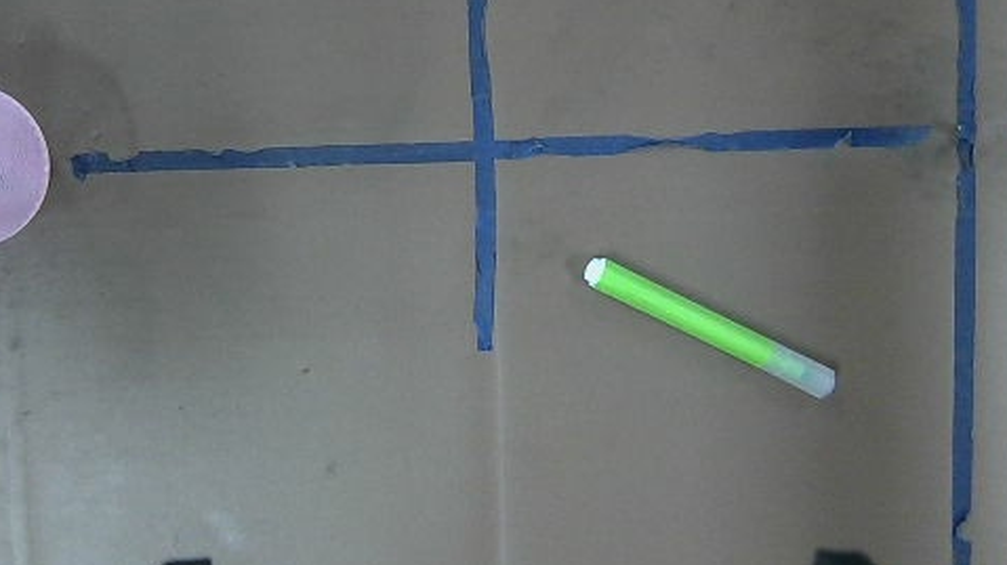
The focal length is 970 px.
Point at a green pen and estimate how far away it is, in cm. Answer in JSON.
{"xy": [610, 278], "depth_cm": 47.8}
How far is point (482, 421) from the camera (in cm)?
49.7
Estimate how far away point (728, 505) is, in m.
0.496
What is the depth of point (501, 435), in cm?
49.7
